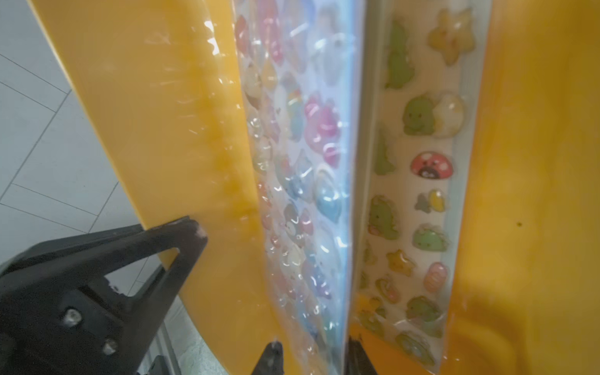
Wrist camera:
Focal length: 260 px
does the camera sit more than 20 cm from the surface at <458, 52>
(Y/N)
N
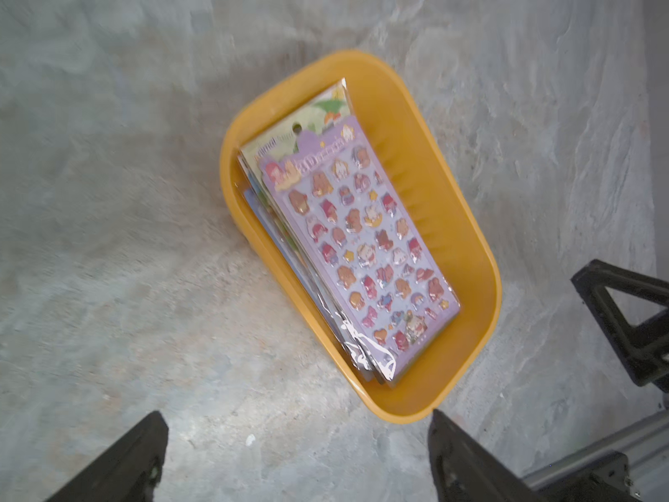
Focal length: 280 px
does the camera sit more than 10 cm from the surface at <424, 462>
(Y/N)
Y
